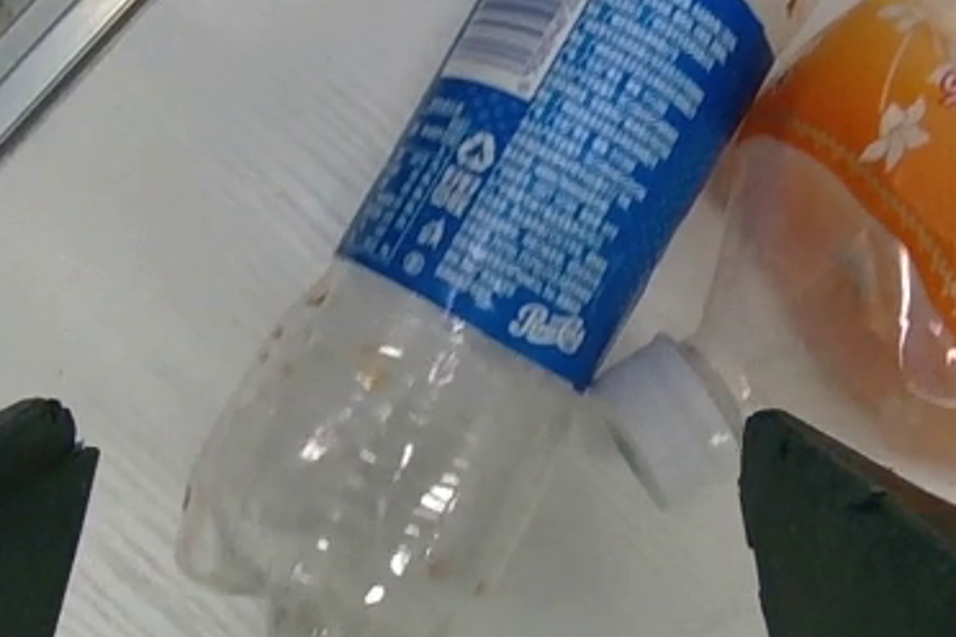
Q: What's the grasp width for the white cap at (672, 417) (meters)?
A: 0.020 meters
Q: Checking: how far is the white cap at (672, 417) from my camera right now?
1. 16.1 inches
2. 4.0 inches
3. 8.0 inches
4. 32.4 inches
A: 3
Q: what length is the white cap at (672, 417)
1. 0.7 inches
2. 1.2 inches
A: 2
